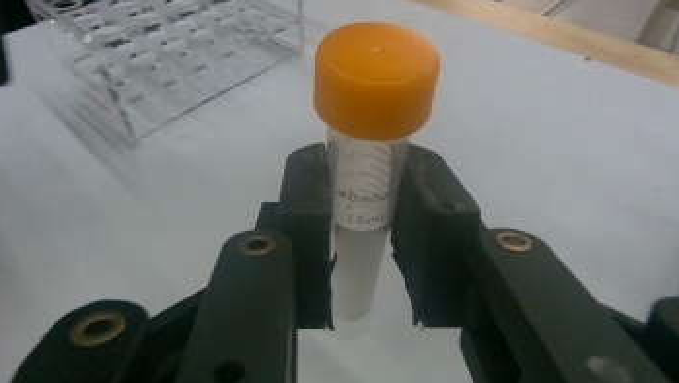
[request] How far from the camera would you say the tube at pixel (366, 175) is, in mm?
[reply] 73 millimetres
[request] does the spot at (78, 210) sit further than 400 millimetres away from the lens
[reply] no
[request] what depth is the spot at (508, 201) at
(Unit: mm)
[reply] 239 millimetres
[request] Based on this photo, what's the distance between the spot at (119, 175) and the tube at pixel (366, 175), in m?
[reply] 0.222 metres
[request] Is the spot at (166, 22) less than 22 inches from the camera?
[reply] yes
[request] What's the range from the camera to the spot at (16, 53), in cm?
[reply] 34.4 centimetres
